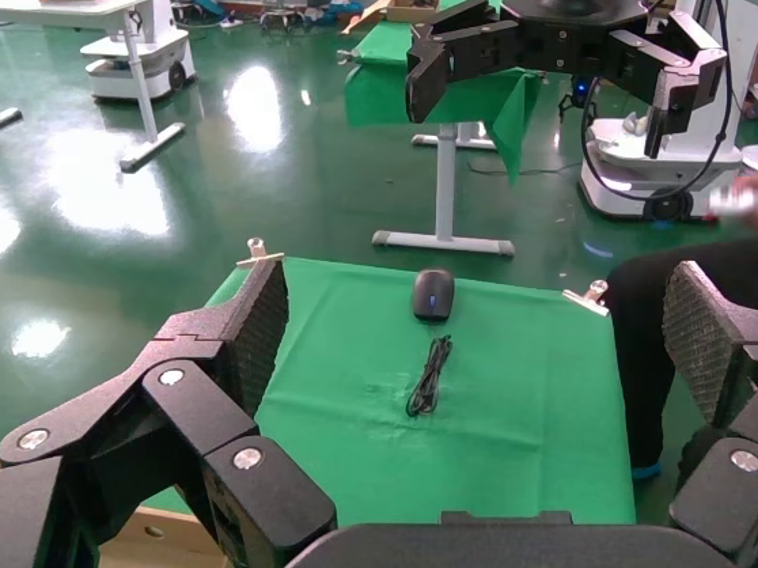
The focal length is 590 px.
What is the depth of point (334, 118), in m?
3.495
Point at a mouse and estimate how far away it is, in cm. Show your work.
Location: (434, 294)
Edge pixels: (434, 269), (434, 321)
Span in pixels = 321 - 269 = 52 px
Actual span ≈ 8.0 cm
Distance from the camera = focal length × actual span / span in pixels = 590 × 8.0 / 52 = 90.8 cm
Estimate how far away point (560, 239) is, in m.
2.469
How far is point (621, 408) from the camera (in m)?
0.736
